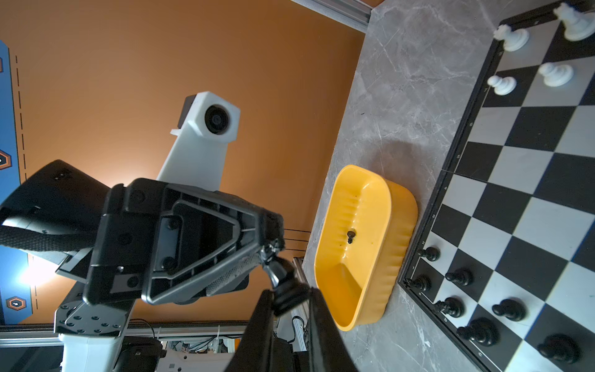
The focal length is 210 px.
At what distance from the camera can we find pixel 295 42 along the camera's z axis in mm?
564

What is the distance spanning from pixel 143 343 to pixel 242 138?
18.44 inches

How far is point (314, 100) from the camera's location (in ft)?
2.023

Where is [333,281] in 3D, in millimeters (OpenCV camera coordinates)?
(89, 196, 432)

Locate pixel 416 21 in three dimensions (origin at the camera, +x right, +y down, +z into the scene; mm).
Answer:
(225, -265, 372)

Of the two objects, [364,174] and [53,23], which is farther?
[53,23]

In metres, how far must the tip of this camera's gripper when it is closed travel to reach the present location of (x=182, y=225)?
0.076

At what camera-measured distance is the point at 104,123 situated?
1.712 feet

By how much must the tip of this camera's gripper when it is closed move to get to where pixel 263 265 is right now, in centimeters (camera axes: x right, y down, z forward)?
(-1.1, -1.4, 0.2)

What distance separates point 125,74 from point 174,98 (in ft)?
0.370

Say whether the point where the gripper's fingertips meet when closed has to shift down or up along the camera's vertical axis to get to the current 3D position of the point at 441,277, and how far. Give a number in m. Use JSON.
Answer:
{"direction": "down", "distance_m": 0.057}

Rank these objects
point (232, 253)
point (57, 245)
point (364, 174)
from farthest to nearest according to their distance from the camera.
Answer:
point (364, 174), point (57, 245), point (232, 253)

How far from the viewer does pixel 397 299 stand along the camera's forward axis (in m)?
0.320

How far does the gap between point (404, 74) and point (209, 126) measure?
375 mm

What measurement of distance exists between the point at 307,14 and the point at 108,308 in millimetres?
669

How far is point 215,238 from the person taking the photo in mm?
139

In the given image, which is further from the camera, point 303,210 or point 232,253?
point 303,210

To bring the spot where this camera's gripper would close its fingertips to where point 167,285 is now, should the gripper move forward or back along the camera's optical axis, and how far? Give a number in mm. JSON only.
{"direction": "forward", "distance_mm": 23}

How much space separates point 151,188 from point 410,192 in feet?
1.080

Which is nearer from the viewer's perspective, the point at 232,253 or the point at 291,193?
the point at 232,253

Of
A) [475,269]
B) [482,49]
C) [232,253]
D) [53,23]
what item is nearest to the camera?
[232,253]

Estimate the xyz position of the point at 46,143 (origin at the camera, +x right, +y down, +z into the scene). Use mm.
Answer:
(-593, -84, 505)

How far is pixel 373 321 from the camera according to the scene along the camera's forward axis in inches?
13.17

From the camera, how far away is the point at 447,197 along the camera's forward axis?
0.252 m

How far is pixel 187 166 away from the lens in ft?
0.540

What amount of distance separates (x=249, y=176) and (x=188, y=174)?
479 millimetres

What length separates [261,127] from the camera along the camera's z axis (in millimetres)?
609
